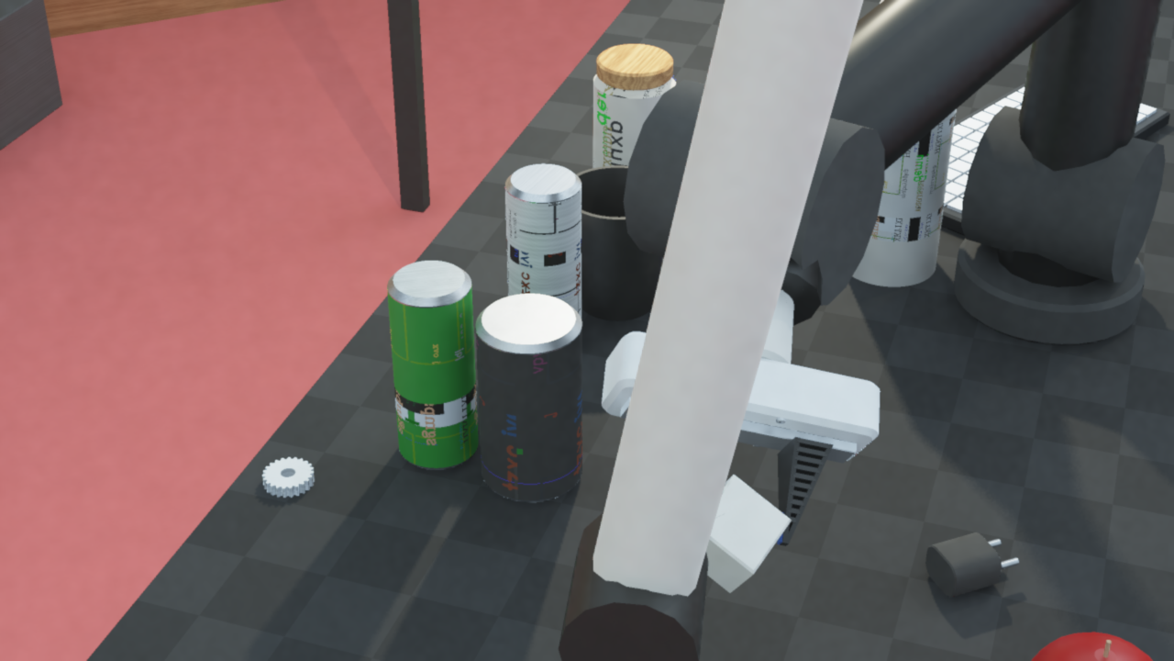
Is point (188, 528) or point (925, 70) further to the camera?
point (188, 528)

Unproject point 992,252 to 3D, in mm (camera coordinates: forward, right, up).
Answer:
(1299, 308, 60)

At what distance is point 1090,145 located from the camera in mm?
1197

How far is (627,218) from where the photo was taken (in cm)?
98.3

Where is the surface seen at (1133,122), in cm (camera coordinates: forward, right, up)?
(120.7, 38.5, 14.7)

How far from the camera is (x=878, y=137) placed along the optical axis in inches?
38.07

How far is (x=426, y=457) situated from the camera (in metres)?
1.119

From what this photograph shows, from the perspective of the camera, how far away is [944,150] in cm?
127.2

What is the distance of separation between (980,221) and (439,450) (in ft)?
1.432

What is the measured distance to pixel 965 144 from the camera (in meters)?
1.489

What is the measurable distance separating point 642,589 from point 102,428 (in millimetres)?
2218

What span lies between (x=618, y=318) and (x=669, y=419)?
24.93 inches

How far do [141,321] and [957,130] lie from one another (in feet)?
6.197

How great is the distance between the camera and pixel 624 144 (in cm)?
140.7

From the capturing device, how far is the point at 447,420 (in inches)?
43.47

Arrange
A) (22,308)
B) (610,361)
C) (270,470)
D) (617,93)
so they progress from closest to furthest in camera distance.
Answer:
(610,361) → (270,470) → (617,93) → (22,308)

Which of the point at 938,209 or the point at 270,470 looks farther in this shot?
the point at 938,209
